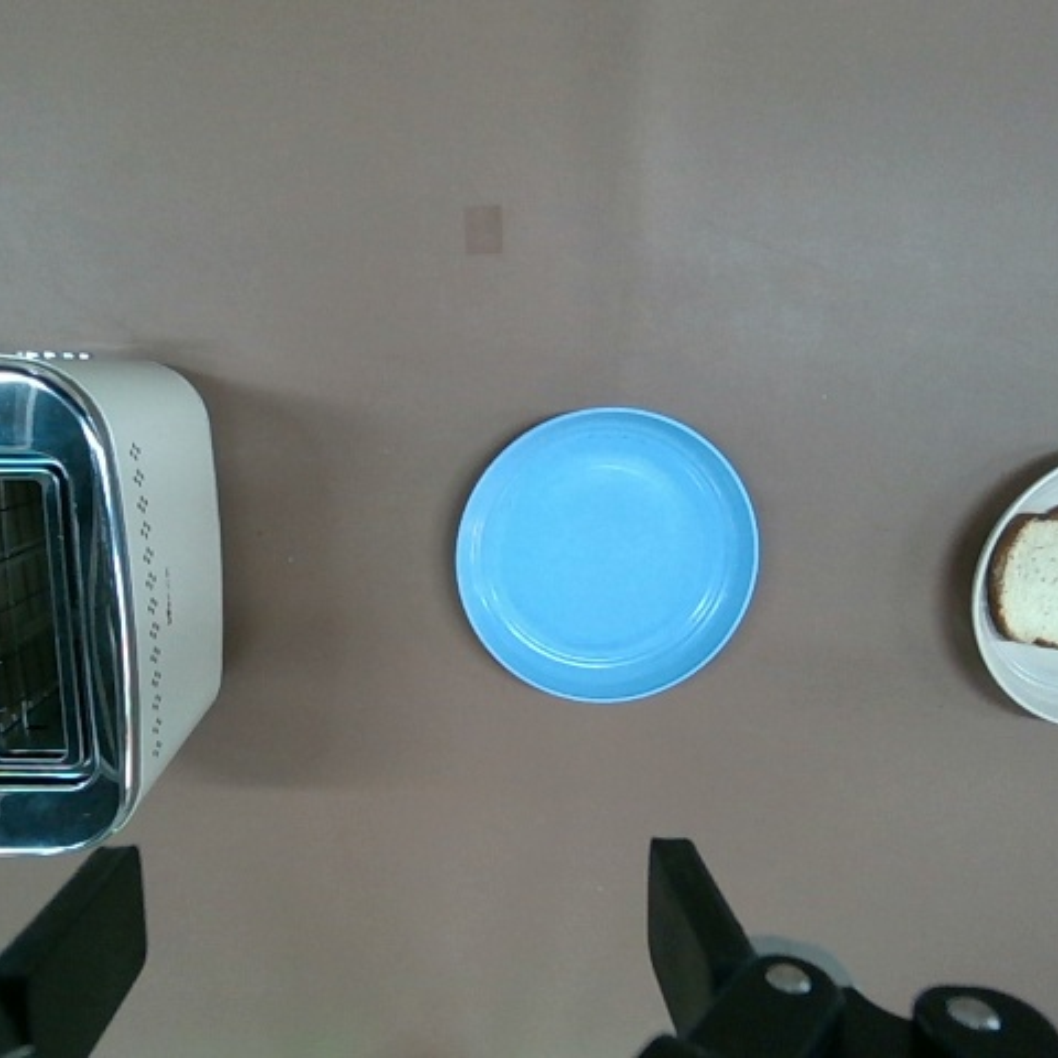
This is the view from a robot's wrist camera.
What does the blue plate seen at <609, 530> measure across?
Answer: It's about 7.8 inches across.
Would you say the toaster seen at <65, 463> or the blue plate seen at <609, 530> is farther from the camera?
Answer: The farther one is the blue plate.
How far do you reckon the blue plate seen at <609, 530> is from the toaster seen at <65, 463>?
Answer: Best guess: 13.3 inches.
